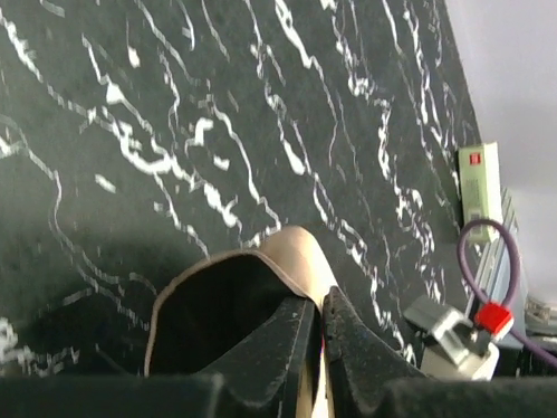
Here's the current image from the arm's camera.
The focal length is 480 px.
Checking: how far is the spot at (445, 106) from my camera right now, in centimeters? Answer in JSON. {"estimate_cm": 53.1}
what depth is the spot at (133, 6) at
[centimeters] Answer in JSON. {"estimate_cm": 22.7}
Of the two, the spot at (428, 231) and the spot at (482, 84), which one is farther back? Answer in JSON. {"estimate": "spot at (482, 84)"}
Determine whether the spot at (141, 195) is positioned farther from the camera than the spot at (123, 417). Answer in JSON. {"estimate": true}
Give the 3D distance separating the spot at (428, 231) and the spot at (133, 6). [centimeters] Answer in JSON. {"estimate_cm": 35.4}
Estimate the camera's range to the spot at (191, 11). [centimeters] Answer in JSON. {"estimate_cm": 25.3}
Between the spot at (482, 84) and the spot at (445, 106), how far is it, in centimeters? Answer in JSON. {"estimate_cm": 11.4}
